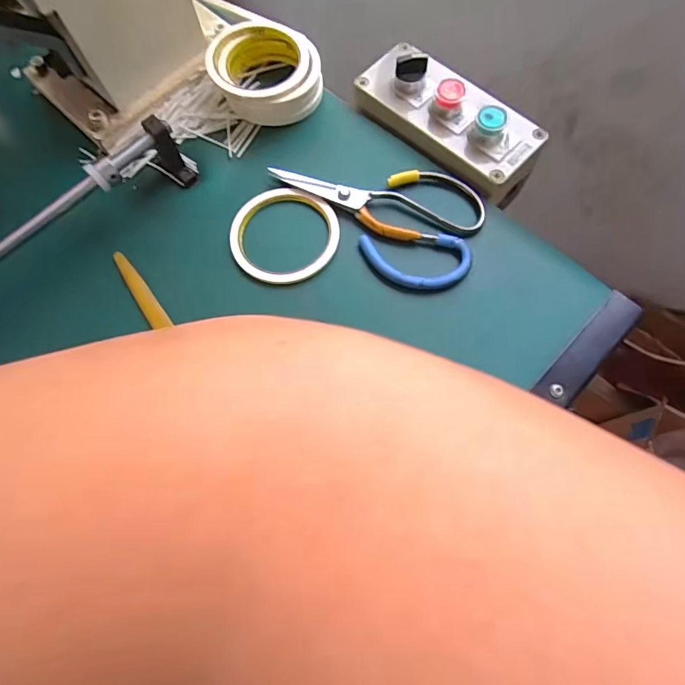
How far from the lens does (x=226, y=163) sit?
411 mm

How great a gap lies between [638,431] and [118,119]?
956 millimetres

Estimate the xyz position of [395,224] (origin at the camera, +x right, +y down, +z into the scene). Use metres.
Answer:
(0.045, -0.100, 0.375)

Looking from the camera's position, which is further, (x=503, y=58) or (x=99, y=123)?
(x=503, y=58)

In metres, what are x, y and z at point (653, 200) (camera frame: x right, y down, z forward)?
(0.635, -0.290, 0.901)

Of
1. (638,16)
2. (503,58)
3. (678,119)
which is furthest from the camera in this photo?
(503,58)

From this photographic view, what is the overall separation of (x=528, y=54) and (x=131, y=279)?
2.668 feet

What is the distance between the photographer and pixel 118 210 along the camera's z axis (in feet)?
1.271

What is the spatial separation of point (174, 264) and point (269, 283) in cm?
8.4

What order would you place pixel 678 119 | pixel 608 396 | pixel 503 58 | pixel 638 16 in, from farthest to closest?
pixel 608 396 > pixel 503 58 > pixel 678 119 > pixel 638 16

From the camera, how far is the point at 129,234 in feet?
1.260

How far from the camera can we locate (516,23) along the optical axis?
2.514 feet

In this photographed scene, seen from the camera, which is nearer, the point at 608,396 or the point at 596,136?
the point at 596,136

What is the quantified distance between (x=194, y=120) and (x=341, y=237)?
19.7cm

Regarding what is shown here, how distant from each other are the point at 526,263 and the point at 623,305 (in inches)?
3.14

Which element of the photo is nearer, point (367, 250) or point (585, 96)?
point (367, 250)

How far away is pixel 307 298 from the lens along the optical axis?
0.370m

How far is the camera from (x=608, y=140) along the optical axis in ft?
2.803

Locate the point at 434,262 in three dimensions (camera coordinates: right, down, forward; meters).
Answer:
(0.076, -0.066, 0.365)

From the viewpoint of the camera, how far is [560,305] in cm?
36.0

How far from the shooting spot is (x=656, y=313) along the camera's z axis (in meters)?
1.117

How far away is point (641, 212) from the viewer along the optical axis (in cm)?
93.9

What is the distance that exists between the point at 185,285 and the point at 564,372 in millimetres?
308
